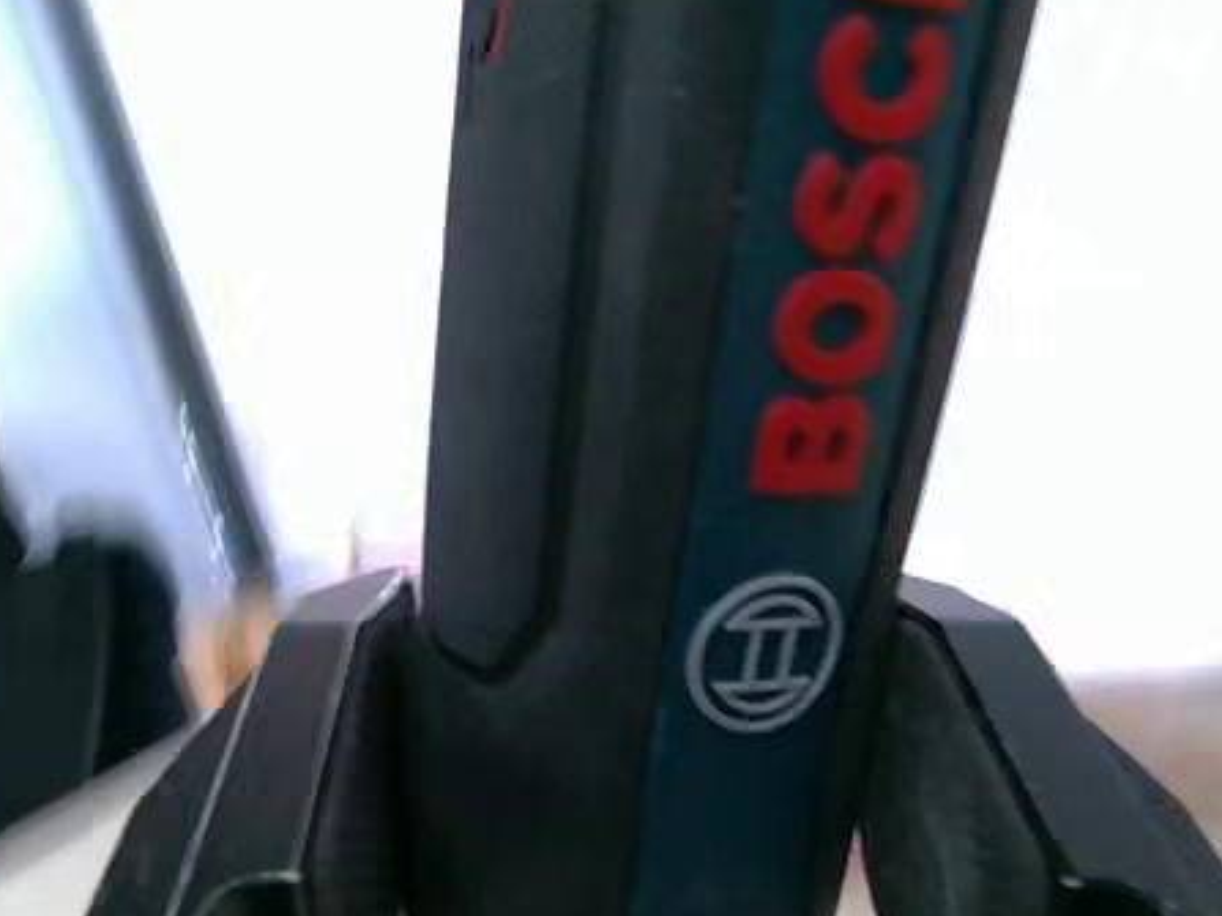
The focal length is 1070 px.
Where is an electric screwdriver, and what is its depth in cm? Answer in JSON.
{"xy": [728, 132], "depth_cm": 5.6}
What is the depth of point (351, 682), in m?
0.073
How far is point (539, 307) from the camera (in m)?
0.062
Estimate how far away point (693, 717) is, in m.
0.068
